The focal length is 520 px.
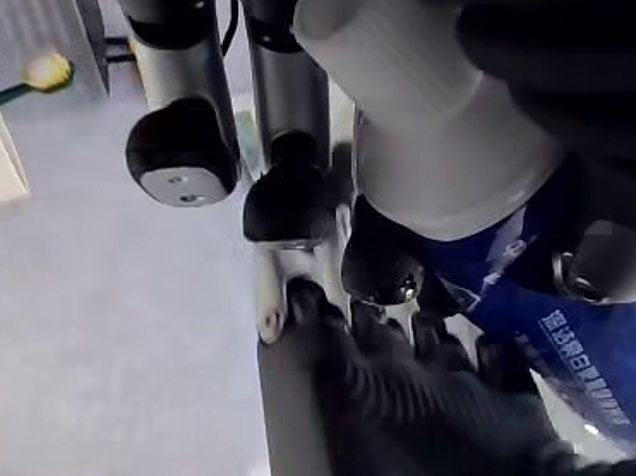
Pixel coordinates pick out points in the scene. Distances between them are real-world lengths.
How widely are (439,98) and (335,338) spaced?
67 millimetres

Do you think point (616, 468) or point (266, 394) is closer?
point (616, 468)

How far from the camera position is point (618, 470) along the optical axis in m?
0.08

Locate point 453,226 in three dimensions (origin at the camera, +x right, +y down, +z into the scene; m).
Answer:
(0.022, -0.002, 0.083)

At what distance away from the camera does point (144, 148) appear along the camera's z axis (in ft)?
0.39

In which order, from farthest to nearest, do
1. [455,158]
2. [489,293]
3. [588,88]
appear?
[489,293]
[455,158]
[588,88]

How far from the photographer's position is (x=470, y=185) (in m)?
0.08

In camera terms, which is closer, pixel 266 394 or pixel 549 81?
pixel 549 81

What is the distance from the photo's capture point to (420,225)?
8.7cm

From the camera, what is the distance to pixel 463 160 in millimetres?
74

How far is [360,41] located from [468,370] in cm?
8.1

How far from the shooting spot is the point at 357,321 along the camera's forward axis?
0.12m

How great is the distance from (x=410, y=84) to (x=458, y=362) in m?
0.08

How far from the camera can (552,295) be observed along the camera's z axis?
0.10 metres

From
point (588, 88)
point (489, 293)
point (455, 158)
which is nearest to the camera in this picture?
point (588, 88)

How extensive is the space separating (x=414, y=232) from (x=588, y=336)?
0.04 m

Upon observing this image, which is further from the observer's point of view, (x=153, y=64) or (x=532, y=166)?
(x=153, y=64)

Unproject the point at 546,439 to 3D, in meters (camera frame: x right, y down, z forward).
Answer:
(0.046, 0.041, 0.097)

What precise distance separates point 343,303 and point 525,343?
4.5 centimetres

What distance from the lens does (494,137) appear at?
0.07 meters

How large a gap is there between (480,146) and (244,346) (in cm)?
47.2

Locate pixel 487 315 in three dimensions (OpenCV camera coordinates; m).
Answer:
(0.037, 0.017, 0.107)

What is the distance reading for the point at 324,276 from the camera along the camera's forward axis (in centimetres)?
13.0
